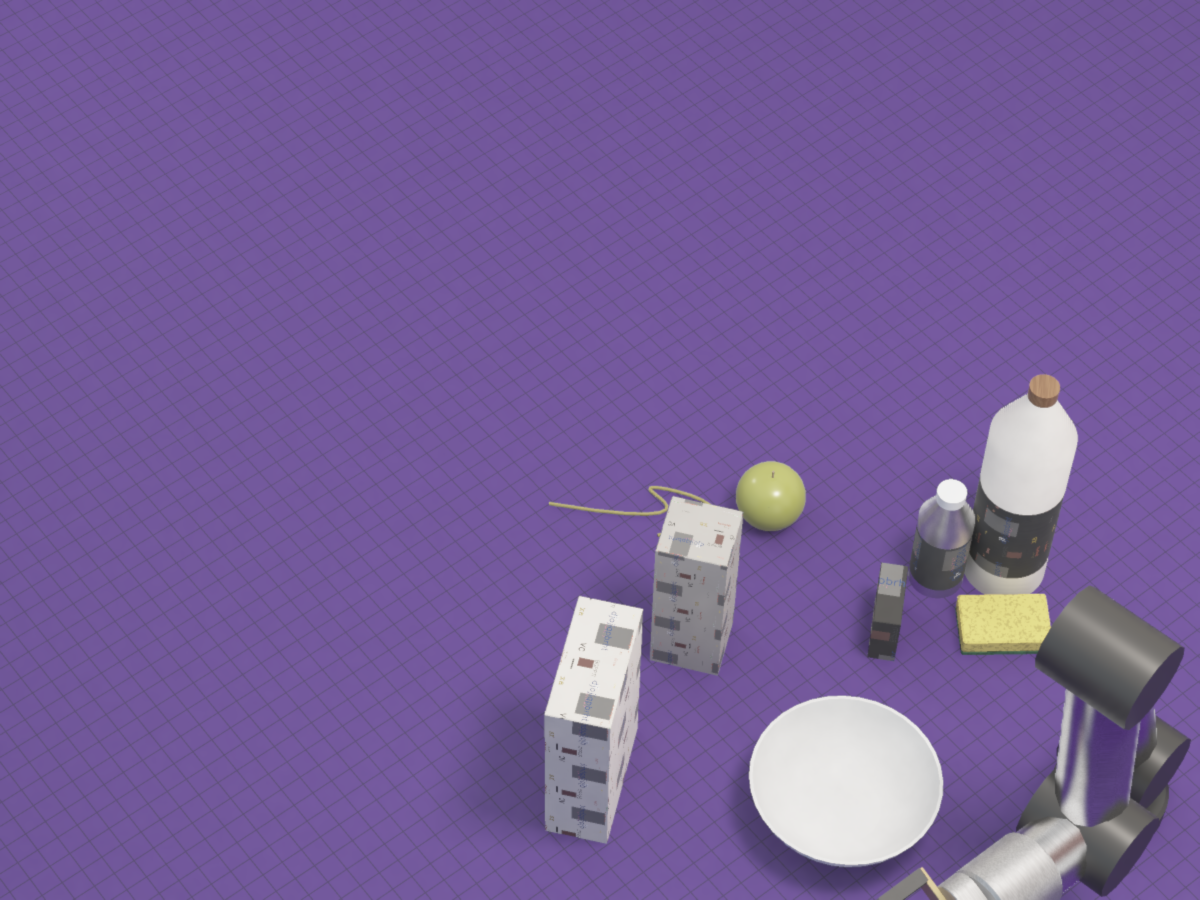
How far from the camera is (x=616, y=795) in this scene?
272.7 cm

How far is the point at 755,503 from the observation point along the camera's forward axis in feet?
9.551

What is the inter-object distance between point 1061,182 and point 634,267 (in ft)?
1.741

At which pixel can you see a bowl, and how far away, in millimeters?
(846, 781), 2768 millimeters

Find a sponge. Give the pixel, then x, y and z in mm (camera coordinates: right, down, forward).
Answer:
(1001, 623), at (420, 182, 2860)

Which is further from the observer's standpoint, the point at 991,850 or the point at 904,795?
the point at 904,795

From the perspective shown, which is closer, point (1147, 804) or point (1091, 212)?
point (1147, 804)

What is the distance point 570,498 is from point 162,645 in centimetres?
46.8

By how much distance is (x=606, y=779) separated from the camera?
103.33 inches

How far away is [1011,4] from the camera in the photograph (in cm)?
345.2

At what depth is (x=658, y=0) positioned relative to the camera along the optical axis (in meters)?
3.448

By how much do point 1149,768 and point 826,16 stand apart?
47.32 inches

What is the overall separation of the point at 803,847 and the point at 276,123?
116.0 centimetres

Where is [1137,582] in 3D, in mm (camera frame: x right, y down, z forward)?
(575, 142, 2924)

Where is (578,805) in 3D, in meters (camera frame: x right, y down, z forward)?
(-0.021, 0.348, 2.677)

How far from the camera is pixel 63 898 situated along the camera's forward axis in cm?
268.2

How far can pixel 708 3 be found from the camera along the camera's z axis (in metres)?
3.446

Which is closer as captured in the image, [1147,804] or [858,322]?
[1147,804]

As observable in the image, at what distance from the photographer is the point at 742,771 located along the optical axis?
2.778 metres
